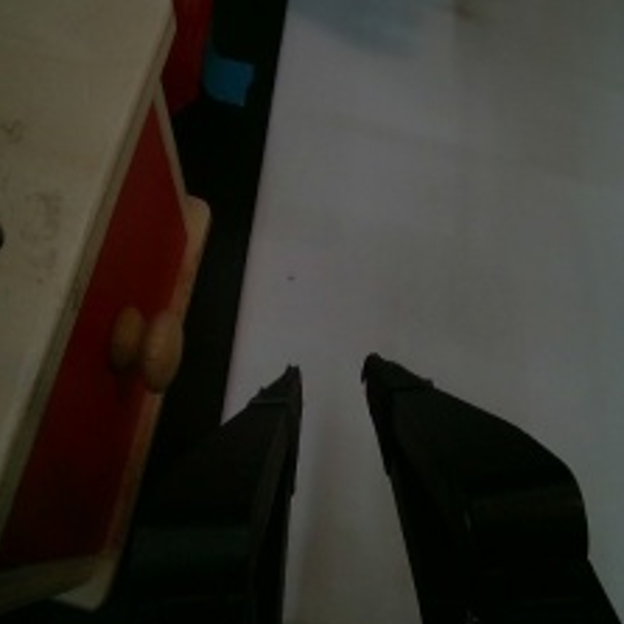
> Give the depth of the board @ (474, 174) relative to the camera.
Somewhere near 228 mm.
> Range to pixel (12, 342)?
I'd say 93 mm.
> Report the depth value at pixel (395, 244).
The depth is 213 mm.
